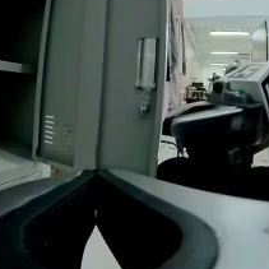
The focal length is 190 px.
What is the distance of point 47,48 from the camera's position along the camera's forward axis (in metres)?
0.363

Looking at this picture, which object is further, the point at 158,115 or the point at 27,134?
the point at 27,134

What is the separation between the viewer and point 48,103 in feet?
1.275

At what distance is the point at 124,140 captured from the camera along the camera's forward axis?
14.27 inches

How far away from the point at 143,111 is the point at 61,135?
0.185 metres

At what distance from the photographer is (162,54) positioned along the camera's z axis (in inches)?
12.04

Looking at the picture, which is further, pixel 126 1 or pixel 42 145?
pixel 42 145

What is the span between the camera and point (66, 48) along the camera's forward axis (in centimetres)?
35.2

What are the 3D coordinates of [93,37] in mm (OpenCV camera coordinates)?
(-76, -184, 328)

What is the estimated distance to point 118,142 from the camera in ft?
1.205

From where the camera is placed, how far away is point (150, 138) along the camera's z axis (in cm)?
34.4

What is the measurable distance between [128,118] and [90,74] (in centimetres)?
11.2

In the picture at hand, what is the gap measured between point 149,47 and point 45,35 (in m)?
0.238

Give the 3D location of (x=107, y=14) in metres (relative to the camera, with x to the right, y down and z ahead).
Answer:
(-0.047, -0.227, 0.316)

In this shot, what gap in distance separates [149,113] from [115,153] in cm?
10.2

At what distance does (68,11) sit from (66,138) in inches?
10.76

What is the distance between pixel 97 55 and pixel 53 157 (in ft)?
0.809

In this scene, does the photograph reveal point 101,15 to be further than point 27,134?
No

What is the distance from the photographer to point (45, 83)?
1.254ft

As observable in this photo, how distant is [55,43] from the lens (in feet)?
1.167

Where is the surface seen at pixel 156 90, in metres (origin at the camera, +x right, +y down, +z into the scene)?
(0.038, -0.075, 0.324)
